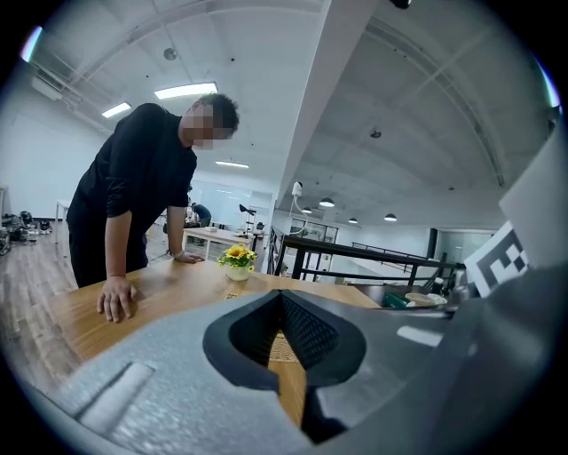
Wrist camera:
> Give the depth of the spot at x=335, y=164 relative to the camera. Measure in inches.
Close to 153.9 inches.
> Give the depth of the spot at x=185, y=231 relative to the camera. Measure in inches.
Close to 66.7 inches.
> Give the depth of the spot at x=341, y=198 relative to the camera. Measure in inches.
Close to 222.4 inches.
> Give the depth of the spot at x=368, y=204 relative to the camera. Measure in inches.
Close to 218.5 inches.
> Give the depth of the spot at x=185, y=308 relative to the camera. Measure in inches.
Close to 12.8 inches.
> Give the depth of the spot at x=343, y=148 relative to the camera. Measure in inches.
Close to 123.5 inches.
